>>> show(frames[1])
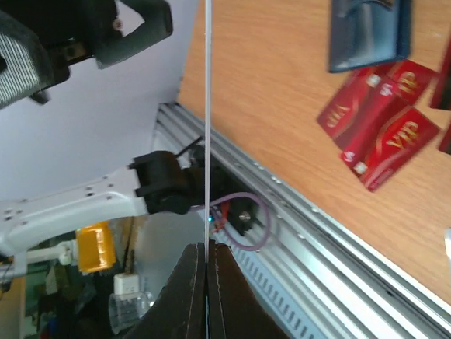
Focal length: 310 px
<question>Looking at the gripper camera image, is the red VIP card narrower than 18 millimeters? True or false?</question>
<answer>False</answer>
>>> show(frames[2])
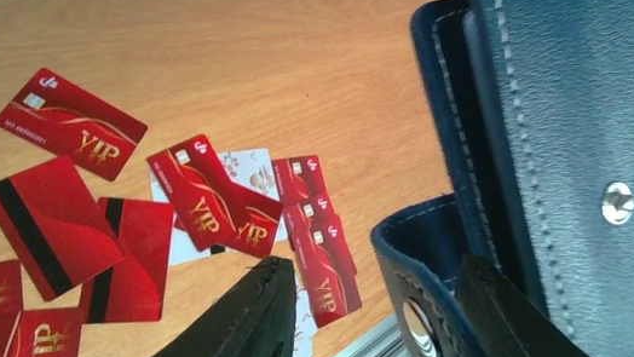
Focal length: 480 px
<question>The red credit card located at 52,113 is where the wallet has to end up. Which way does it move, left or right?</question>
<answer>Left</answer>
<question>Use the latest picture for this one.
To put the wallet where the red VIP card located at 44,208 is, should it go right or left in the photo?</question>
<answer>Left</answer>
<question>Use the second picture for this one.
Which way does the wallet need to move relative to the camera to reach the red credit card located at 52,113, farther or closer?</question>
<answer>Farther</answer>
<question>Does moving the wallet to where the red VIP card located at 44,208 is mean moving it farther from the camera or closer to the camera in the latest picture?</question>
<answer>Farther</answer>
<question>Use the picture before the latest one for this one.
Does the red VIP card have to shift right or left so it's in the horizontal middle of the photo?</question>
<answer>Left</answer>
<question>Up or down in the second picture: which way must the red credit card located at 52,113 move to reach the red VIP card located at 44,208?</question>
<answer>Down</answer>
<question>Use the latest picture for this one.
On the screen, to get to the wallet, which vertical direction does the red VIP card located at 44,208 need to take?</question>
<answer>Up</answer>
